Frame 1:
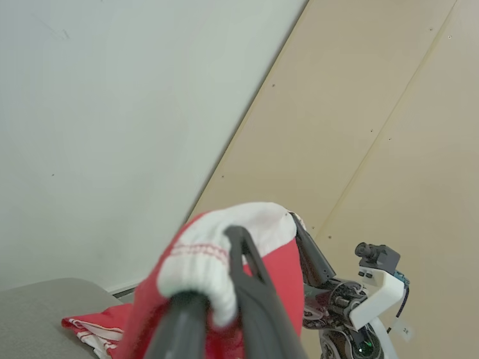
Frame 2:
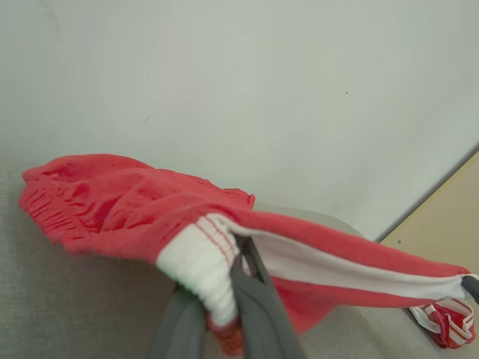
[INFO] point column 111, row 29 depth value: 0.374 metres
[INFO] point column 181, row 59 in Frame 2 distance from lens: 0.445 metres
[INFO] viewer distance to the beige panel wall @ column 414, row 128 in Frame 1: 1.109 metres
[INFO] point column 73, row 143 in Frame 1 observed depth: 0.717 metres
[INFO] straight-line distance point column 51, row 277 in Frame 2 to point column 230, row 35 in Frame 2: 0.406 metres
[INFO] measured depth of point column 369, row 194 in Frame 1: 1.108 metres
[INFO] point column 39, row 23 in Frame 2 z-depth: 0.329 metres
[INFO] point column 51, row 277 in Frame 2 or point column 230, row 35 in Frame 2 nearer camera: point column 51, row 277 in Frame 2
